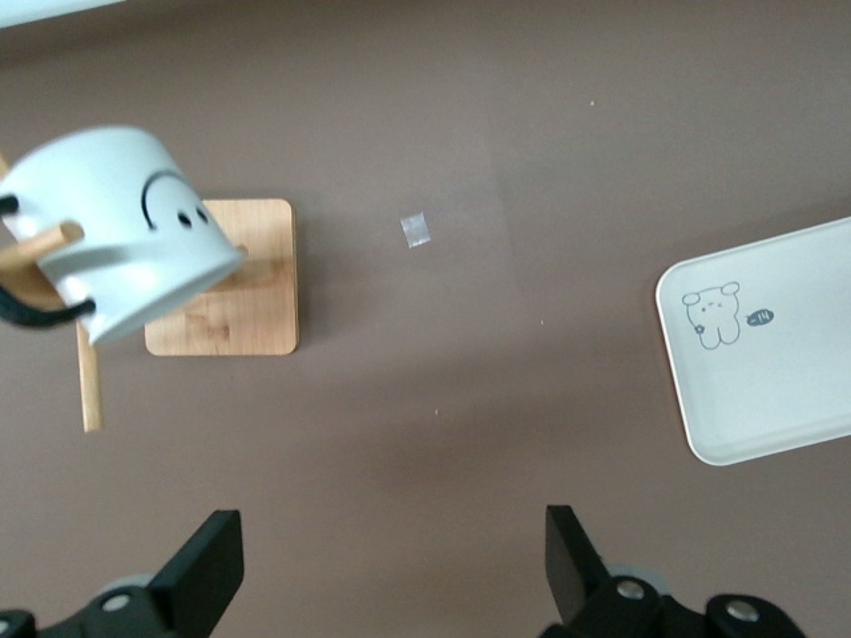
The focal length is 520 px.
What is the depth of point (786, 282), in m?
0.520
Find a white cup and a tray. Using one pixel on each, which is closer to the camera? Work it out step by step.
White cup: pixel (154, 249), depth ≈ 26.6 cm
Tray: pixel (754, 315), depth ≈ 52.4 cm
Depths: 26.6 < 52.4
Answer: white cup
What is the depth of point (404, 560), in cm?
56.0
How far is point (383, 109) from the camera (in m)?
0.517
